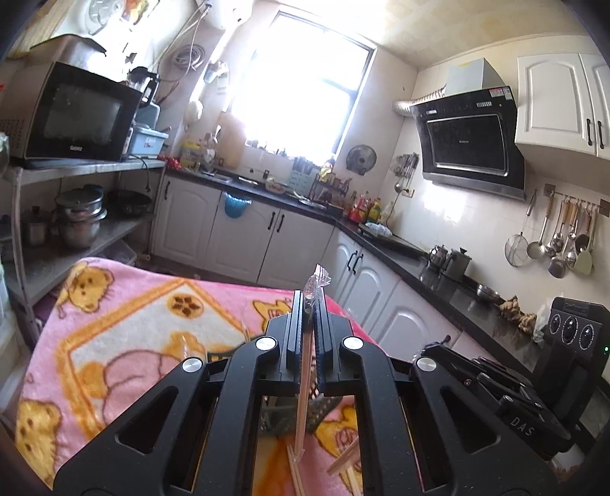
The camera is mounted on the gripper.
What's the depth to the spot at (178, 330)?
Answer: ~0.40 m.
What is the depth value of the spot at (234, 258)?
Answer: ~1.61 m.
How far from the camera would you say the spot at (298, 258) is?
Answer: ~1.70 m.
